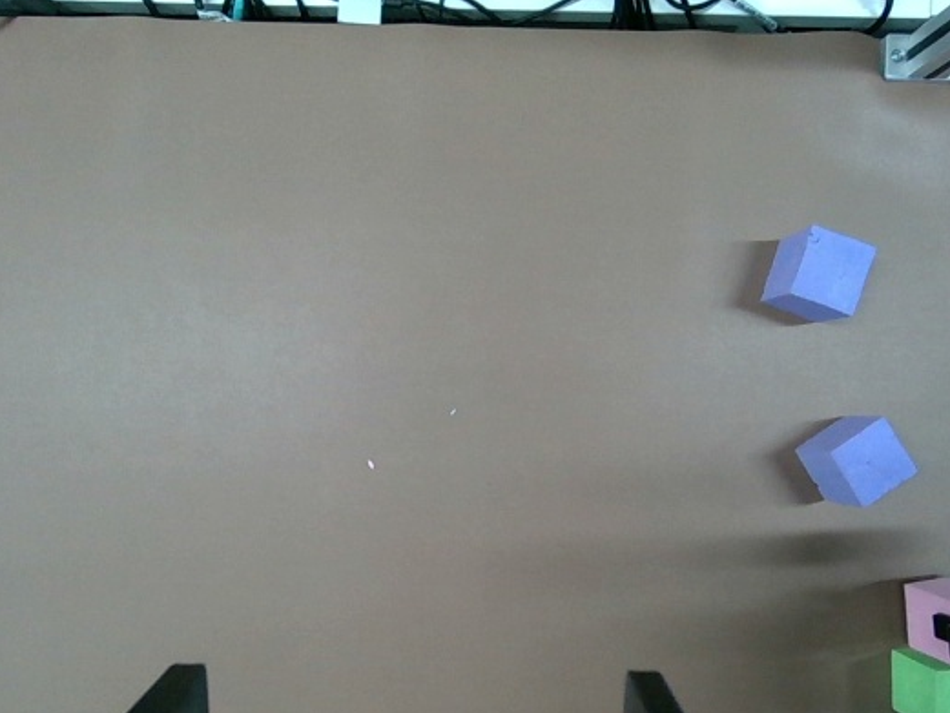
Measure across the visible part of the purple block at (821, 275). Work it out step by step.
Actual size ≈ 7.9 cm
Endpoints: (773, 259), (861, 290)
Size in pixels = √((861 − 773)² + (290 − 259)²) = 93 px
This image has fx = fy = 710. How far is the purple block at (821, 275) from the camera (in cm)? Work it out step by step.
Distance from the camera = focal length × actual size ÷ size in pixels = 710 × 7.9 ÷ 93 = 60.3 cm
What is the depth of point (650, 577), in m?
0.67
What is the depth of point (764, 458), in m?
0.67
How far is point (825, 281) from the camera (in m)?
0.60
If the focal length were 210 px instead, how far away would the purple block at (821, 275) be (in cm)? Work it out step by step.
Distance from the camera = focal length × actual size ÷ size in pixels = 210 × 7.9 ÷ 93 = 17.8 cm
